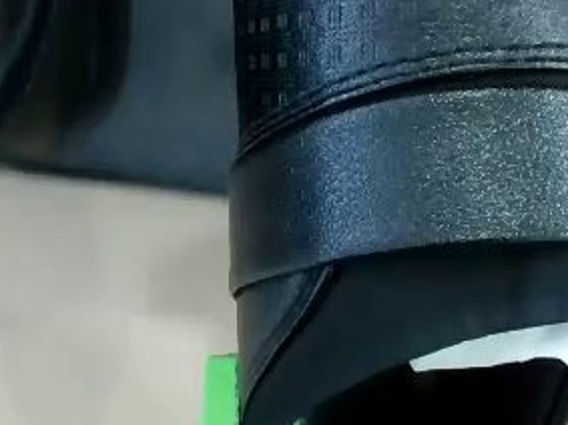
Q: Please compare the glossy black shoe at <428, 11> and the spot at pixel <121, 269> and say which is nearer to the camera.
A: glossy black shoe at <428, 11>
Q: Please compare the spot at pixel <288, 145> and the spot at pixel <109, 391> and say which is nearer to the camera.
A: spot at pixel <288, 145>
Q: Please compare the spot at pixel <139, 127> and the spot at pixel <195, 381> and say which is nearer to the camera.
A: spot at pixel <139, 127>
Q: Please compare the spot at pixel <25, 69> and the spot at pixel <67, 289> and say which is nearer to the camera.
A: spot at pixel <25, 69>
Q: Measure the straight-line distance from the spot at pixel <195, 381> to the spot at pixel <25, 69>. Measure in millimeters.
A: 196
